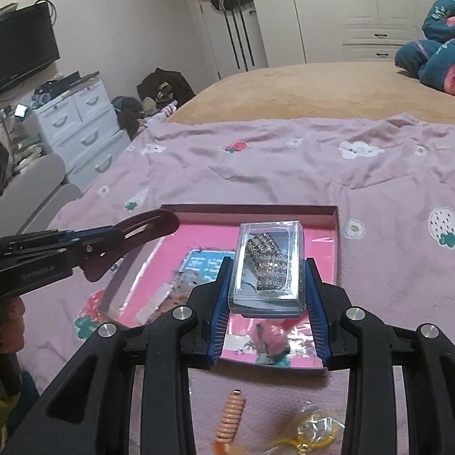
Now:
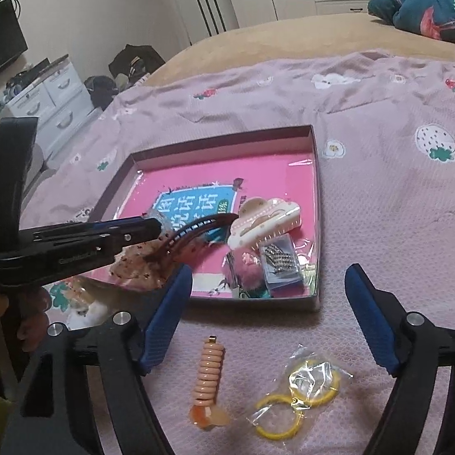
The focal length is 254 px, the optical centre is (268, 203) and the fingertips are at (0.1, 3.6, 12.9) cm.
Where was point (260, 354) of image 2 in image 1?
[275, 406]
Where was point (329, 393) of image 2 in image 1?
[328, 440]
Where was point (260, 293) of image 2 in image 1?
[280, 359]
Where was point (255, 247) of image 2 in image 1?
[282, 320]
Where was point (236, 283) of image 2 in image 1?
[263, 349]
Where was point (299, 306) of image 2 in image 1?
[312, 373]
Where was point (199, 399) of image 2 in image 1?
[220, 437]
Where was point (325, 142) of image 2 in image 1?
[347, 220]
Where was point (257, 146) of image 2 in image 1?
[285, 218]
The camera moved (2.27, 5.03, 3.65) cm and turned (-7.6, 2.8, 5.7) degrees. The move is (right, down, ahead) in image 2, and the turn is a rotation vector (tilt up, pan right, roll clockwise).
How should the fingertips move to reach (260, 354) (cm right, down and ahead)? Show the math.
Same point in image 1: (275, 406)
Lens distortion: too large to triangulate
Estimated depth ≈ 18.0 cm
Right of the camera ≈ -0.7 cm
Down from the camera ≈ 12.4 cm
Offset = (right, down, depth) - fingertips = (-0.7, 12.4, 18.0) - (0.1, 3.6, 12.9) = (-0.8, 8.8, 5.1) cm
Between the fingers? no
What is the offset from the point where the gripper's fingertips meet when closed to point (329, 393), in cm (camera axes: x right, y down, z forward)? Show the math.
Same point in image 1: (328, 440)
Lens distortion: too large to triangulate
Estimated depth ≈ 13.7 cm
Right of the camera ≈ 4.3 cm
Down from the camera ≈ 13.4 cm
Offset = (right, down, depth) - fingertips = (4.3, 13.4, 13.7) - (0.1, 3.6, 12.9) = (4.2, 9.8, 0.8) cm
Between the fingers? no
